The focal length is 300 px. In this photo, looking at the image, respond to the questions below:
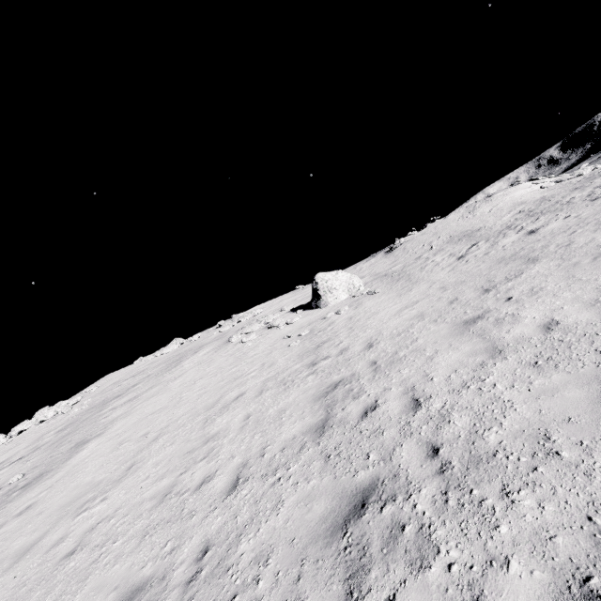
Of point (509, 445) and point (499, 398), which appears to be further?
point (499, 398)

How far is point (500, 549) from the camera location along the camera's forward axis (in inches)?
118

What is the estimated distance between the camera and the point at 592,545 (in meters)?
2.67

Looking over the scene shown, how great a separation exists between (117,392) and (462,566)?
22.5m

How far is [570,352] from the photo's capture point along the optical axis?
5.20 m

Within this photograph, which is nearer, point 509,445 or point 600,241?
point 509,445

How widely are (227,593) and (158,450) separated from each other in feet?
22.5

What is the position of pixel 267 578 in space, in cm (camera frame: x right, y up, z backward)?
(-44, -368, -397)

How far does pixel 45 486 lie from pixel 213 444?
798cm

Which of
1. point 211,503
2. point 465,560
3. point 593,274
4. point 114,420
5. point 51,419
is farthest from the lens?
point 51,419

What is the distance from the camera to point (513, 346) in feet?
20.3

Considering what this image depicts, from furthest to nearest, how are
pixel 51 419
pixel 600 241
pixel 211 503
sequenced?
pixel 51 419 → pixel 600 241 → pixel 211 503

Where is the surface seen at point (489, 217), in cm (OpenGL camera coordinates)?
(1521, 668, -2416)

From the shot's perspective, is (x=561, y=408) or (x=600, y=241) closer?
(x=561, y=408)

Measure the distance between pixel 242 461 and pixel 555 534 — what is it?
230 inches

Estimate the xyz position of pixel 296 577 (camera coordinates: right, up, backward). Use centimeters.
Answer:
(-5, -350, -379)

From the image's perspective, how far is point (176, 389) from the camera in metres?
15.4

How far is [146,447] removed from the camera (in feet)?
34.4

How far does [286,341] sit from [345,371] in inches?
256

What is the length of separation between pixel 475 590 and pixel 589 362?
392 centimetres

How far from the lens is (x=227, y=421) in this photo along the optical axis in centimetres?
960

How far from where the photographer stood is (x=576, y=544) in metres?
2.73

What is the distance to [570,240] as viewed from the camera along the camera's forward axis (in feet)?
33.4
